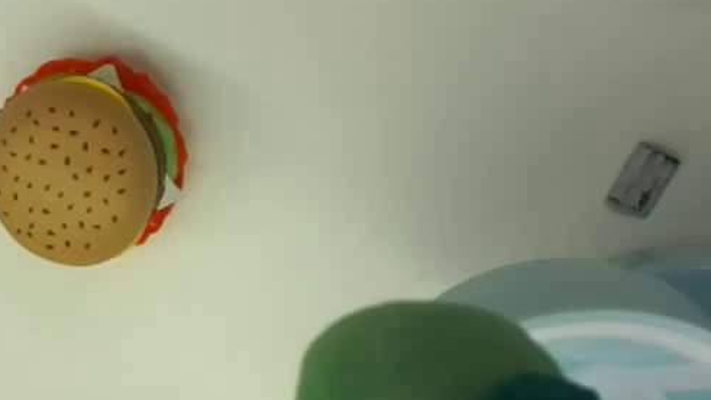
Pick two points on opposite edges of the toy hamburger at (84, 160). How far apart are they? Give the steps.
Real size ≈ 8.2 cm
Endpoints: (30, 251), (138, 71)
Size in the image = sqrt((138 - 30)^2 + (251 - 71)^2) = 210 px
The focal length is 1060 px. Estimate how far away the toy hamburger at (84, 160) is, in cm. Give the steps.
Depth = focal length * real size / size in the image = 1060 * 8.2 / 210 = 41.4 cm
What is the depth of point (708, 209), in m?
0.411
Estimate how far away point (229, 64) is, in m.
0.416
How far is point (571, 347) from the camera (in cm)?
25.6
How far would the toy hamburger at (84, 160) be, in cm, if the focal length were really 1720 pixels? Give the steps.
Depth = focal length * real size / size in the image = 1720 * 8.2 / 210 = 67.2 cm
